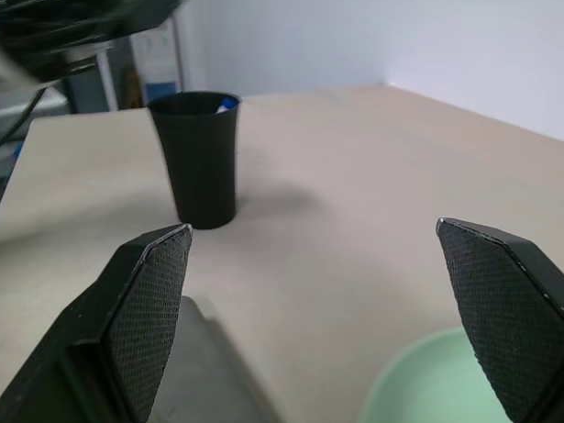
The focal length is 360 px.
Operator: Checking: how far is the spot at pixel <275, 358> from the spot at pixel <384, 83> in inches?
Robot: Best guess: 32.9 inches.
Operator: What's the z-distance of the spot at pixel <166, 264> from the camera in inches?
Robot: 3.3 inches from the camera.
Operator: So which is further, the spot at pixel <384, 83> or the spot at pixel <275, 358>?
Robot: The spot at pixel <384, 83> is more distant.
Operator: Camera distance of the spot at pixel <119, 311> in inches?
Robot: Around 2.4 inches.
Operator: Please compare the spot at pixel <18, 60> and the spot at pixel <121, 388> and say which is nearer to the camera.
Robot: The spot at pixel <121, 388> is closer to the camera.
